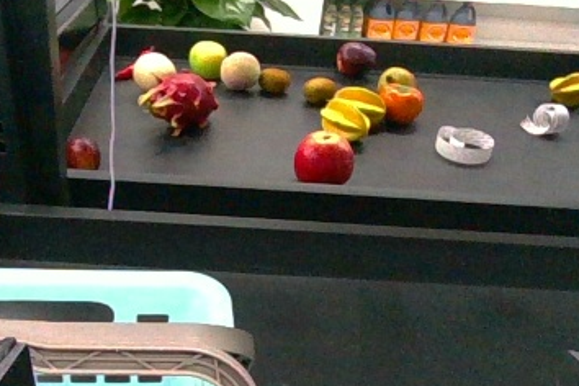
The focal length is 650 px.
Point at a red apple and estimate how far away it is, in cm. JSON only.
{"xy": [324, 159], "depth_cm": 102.4}
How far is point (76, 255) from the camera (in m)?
0.839
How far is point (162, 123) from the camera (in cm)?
125.1
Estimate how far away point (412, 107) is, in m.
1.268
